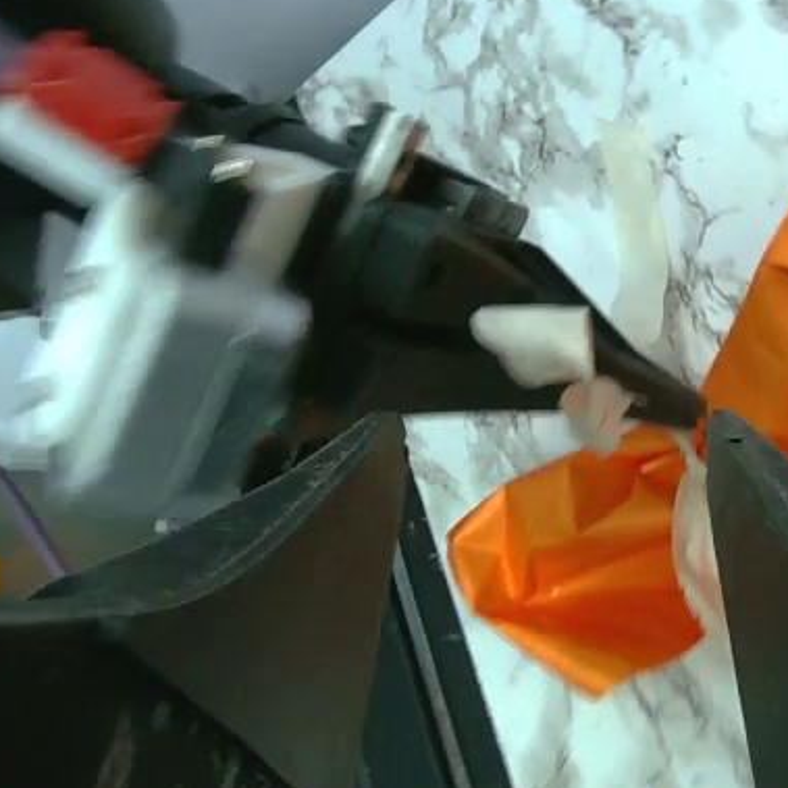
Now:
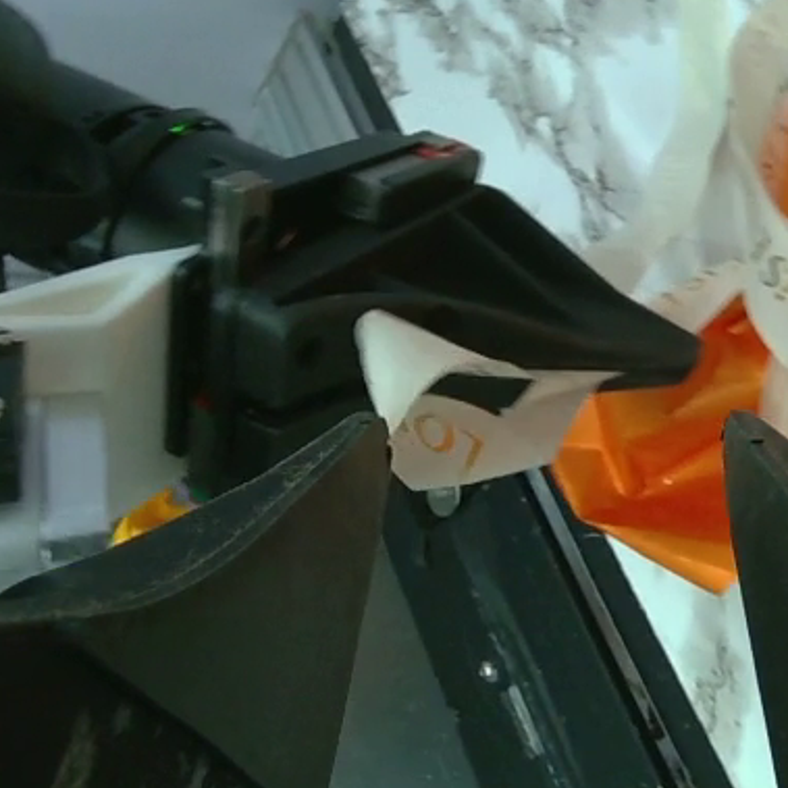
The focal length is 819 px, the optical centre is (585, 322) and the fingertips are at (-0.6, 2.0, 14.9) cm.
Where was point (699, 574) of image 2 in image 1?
[578, 677]
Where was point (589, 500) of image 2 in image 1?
[482, 598]
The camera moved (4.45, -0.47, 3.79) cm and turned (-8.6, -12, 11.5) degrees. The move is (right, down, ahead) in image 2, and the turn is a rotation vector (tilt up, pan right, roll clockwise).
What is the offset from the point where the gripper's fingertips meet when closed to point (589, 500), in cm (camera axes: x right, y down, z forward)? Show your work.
Match in image 1: (482, 598)
Lens distortion: small
Corrected for the turn = (482, 598) rotated by (8.6, 12, -11.5) degrees = (697, 465)
Shift in x = 697 - 589 = 108 px
Pixels from centre = 697 - 585 = 112 px
Depth = (focal length * move right - pixels from centre * move ahead) / shift = (819 * 4.45 - 112 * 3.79) / 108 = (3644.55 - 424.48) / 108 = 3220.07 / 108 = 29.8 cm
Right of the camera = (x - centre x) * depth / focal length = (589 - 585) * 29.8 / 819 = 0.1 cm
Down from the camera = (y - centre y) * depth / focal length = (500 - 322) * 29.8 / 819 = 6.5 cm
Offset = (right, down, depth) - fingertips = (0.1, 6.5, 29.8) - (-0.6, 2.0, 14.9) = (0.7, 4.5, 14.9) cm
If I closed now, would that point be between the fingertips? no
